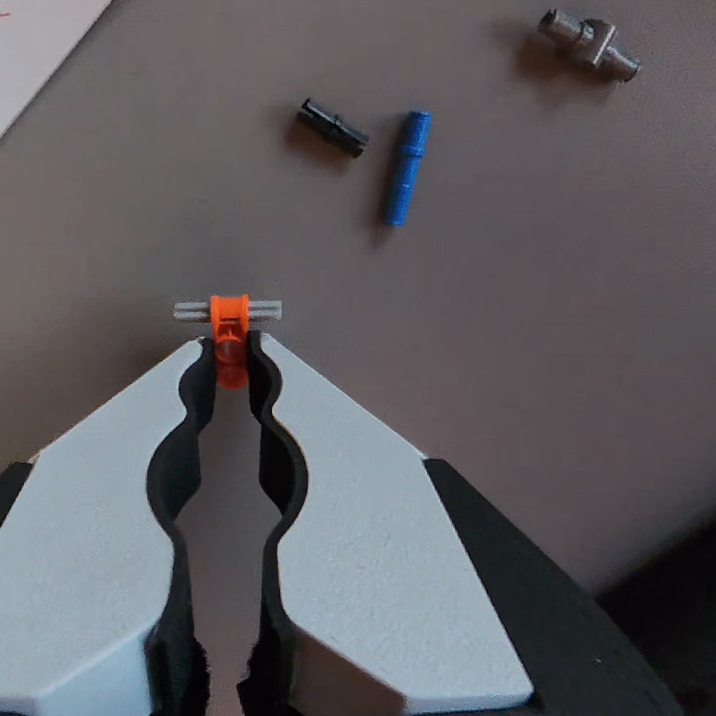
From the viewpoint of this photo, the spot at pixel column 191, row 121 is five inches away.
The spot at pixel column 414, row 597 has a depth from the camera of three inches.
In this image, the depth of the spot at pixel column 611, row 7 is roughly six inches.
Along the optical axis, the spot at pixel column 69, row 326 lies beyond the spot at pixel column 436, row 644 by three inches.
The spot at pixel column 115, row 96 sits five inches from the camera.
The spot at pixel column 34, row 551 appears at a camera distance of three inches.
